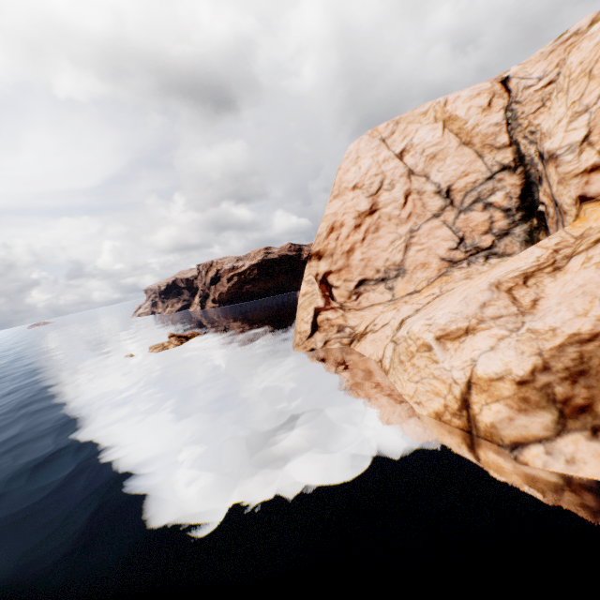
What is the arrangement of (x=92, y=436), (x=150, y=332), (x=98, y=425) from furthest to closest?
(x=150, y=332)
(x=98, y=425)
(x=92, y=436)

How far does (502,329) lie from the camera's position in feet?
54.6

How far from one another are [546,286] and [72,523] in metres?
29.1

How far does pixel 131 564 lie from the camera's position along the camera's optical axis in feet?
41.1

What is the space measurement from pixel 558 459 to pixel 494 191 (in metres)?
29.6

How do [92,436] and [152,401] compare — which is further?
[152,401]

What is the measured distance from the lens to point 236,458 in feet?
59.0

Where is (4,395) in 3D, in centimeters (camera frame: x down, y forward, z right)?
(1433, 4519, -4455)

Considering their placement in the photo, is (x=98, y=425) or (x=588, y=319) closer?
(x=588, y=319)

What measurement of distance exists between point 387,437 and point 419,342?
672 centimetres

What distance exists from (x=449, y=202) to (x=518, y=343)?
26.7 m

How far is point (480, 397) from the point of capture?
51.1 ft

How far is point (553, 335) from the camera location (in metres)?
14.2

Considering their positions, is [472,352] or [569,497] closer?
[569,497]

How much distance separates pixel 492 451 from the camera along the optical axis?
14352mm

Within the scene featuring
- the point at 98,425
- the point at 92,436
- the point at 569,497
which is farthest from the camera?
the point at 98,425

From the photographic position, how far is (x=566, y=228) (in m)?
19.8

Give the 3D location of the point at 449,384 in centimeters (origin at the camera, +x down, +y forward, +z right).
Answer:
(483, 1706, 850)

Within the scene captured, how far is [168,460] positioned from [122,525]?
4602 millimetres

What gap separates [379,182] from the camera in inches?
1689

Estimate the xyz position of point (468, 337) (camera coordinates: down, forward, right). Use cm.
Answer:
(221, 1748, 981)

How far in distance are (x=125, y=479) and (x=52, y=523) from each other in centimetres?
358

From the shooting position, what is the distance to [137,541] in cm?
1363
